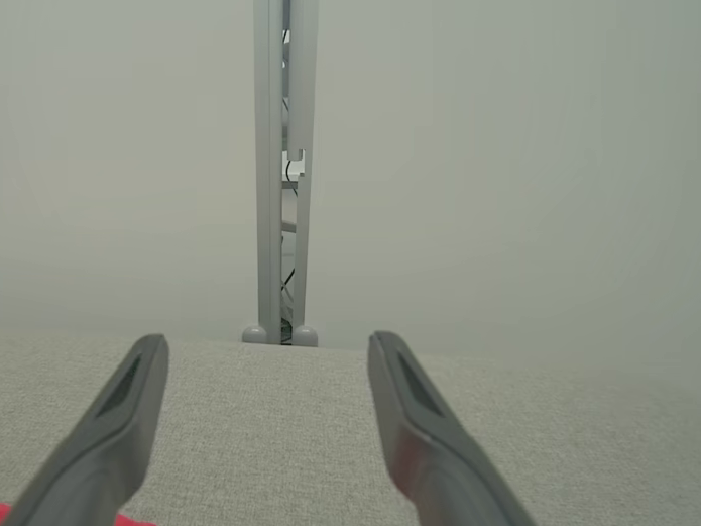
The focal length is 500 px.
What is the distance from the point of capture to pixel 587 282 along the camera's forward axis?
2.436ft

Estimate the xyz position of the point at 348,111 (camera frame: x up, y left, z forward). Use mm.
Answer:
(191, 6, 658)

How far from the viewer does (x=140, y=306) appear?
71.8 centimetres

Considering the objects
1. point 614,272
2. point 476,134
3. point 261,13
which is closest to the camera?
point 261,13

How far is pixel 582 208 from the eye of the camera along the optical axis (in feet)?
2.325

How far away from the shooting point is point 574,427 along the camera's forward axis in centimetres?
36.5

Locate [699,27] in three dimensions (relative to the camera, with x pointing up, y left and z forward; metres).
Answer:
(0.265, -0.391, 0.647)

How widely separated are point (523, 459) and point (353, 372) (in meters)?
0.140

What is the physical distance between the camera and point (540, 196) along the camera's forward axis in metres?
0.701

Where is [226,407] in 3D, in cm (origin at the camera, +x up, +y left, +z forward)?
(-10.0, 8.6, 33.1)

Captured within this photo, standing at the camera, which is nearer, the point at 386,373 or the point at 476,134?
the point at 386,373

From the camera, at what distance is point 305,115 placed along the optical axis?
65.9 centimetres

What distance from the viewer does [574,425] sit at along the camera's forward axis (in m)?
0.366

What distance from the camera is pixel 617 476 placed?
319 millimetres

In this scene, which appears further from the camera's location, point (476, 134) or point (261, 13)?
point (476, 134)

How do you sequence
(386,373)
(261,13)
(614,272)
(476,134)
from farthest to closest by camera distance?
1. (614,272)
2. (476,134)
3. (261,13)
4. (386,373)

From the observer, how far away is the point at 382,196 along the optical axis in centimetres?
69.5

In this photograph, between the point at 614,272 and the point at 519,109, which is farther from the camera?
the point at 614,272

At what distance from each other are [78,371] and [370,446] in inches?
9.24

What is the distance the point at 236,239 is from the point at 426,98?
0.305 metres

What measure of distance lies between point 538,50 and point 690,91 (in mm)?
187

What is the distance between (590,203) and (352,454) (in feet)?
1.780

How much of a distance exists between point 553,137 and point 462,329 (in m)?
0.278
